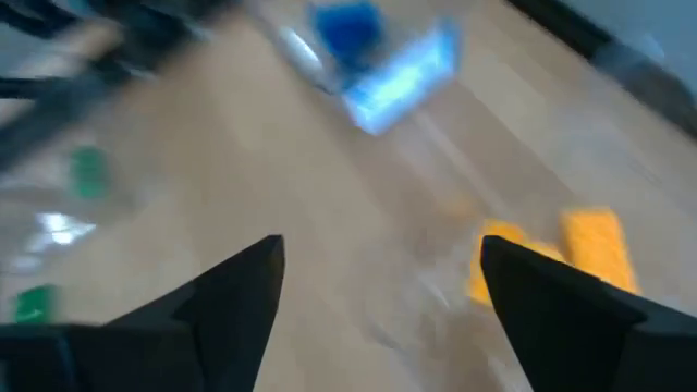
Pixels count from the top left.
**Question:** Which is nearer to the camera, would you say: the yellow blocks seen at [594, 249] or the spot at pixel [164, 265]?
**Answer:** The yellow blocks seen at [594, 249], by the look of it.

**Question:** Which is nearer to the camera, would you say: the spot at pixel [335, 72] or the spot at pixel [583, 183]?
**Answer:** The spot at pixel [583, 183], by the look of it.

**Question:** Which is nearer to the camera, would you say: the spot at pixel [670, 321] or the spot at pixel [104, 299]?
**Answer:** The spot at pixel [670, 321], by the look of it.

**Question:** Give me the direct distance from the yellow blocks seen at [594, 249] to the spot at pixel [524, 52]. Give it in cm.
**Answer:** Just about 20.2 cm.

**Question:** I'd like the distance from the camera to the spot at pixel [524, 52]. Give it in cm.
**Answer:** Maybe 34.0 cm.

**Question:** Work out how far the spot at pixel [465, 21] is from the camera's viewpoint. Give it in cm.
**Answer:** I'd say 37.0 cm.

